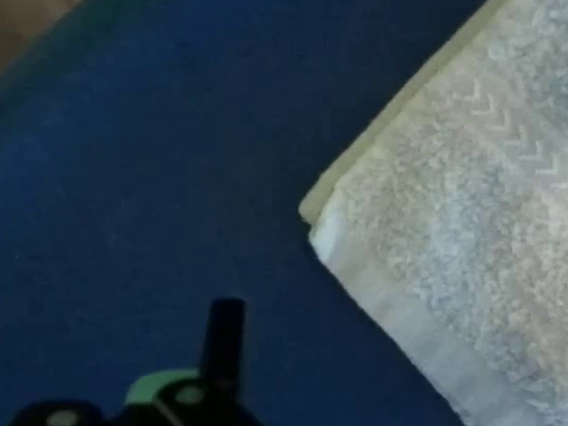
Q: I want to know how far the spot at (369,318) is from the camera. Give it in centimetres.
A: 23
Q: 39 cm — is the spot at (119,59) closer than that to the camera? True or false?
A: true
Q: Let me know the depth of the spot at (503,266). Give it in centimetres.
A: 22
